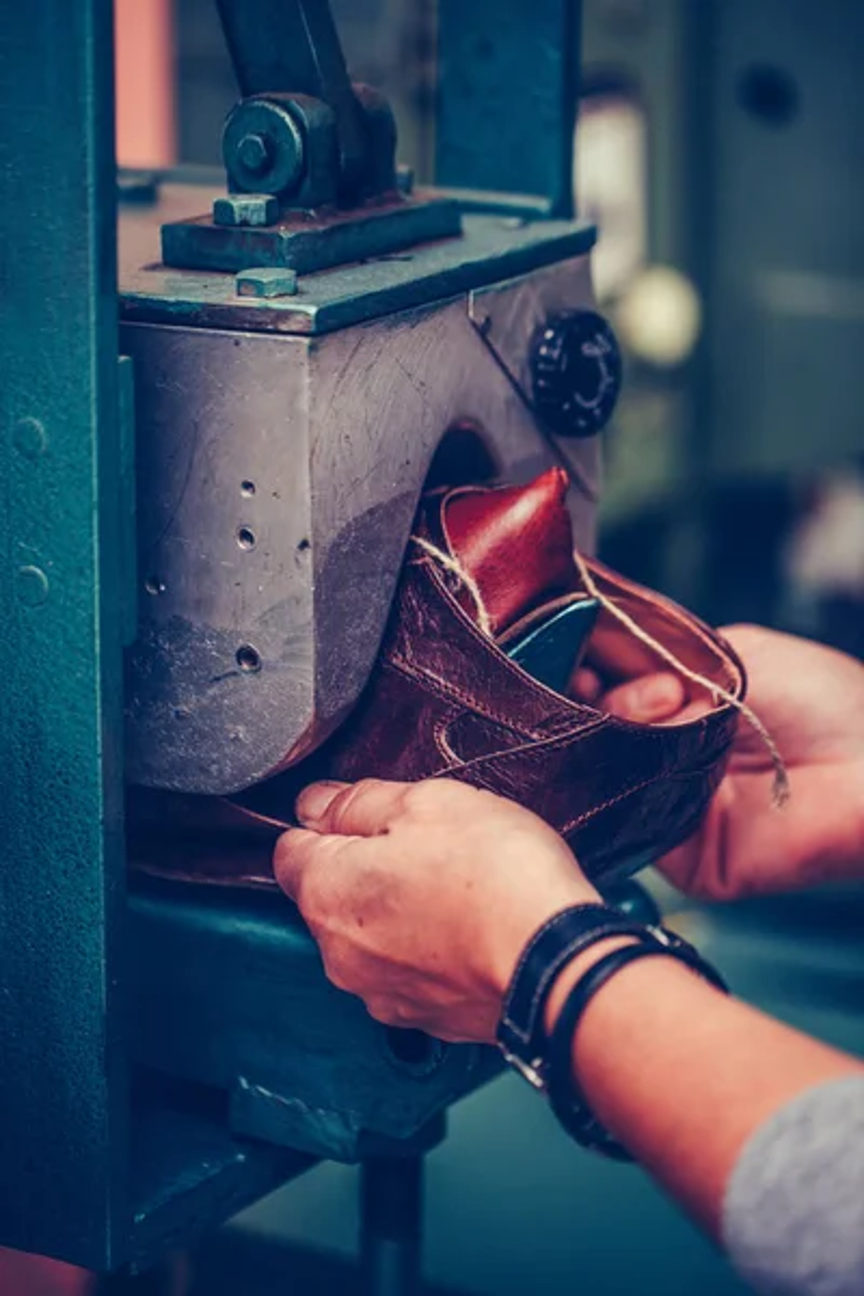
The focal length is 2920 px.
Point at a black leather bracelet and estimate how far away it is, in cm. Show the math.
Location: (567, 1031)
Edges: (562, 1124), (651, 940)
Size in pixels = sqrt((651 - 562)**2 + (1124 - 940)**2) = 204 px
Actual size ~ 7.0 cm
Distance from the camera = focal length * actual size / size in pixels = 2920 * 7.0 / 204 = 100.2 cm
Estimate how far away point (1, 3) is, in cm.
97.3
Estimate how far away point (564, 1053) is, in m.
0.99
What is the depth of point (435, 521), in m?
1.10
